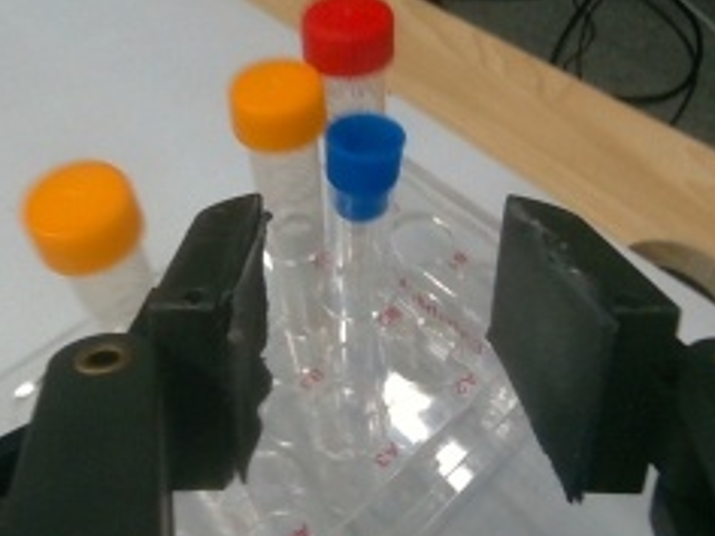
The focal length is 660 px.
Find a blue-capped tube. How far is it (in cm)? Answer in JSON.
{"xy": [368, 165], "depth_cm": 13.0}
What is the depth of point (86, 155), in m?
0.314
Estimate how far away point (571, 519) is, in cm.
19.1
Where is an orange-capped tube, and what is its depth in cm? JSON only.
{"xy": [280, 107], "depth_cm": 13.6}
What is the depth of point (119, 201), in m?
0.121
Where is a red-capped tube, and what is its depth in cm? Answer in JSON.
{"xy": [349, 34], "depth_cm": 14.1}
